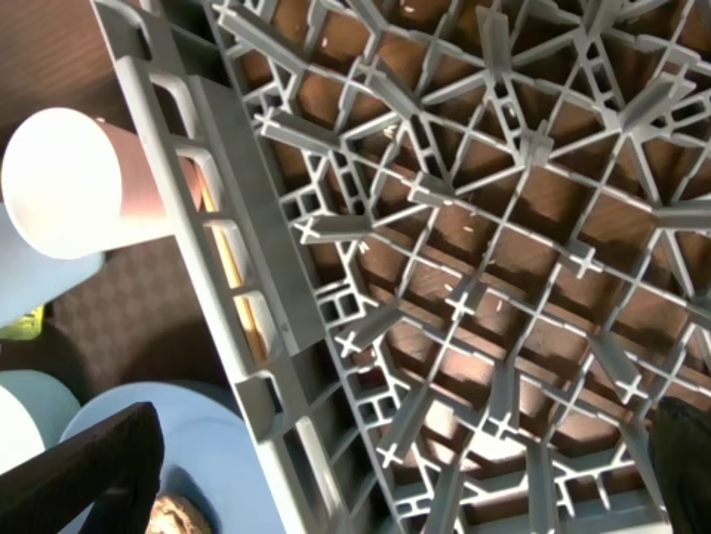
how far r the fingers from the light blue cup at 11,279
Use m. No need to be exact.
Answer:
The fingertips are 0.28 metres from the light blue cup at 11,279.
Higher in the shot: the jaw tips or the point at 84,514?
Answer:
In the shot, the jaw tips appear higher than the point at 84,514.
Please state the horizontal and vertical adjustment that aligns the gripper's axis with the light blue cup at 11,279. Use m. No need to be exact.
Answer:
To line the gripper up with the light blue cup at 11,279 in its own frame, it should move 0.22 metres to the left and 0.05 metres down.
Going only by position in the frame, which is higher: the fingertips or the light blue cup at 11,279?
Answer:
The light blue cup at 11,279 is higher in the frame.
